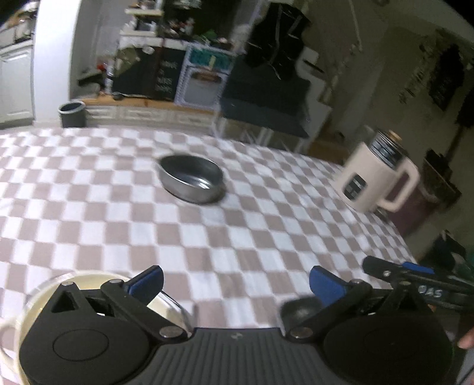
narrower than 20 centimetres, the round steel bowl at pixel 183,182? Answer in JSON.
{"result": true}

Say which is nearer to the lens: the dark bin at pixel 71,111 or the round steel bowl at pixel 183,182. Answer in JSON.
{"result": "round steel bowl"}

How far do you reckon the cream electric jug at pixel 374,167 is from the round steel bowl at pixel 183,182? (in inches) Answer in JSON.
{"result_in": 18.0}

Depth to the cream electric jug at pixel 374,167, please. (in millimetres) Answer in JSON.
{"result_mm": 473}

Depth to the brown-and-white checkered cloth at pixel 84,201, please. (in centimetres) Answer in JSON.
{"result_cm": 29.8}

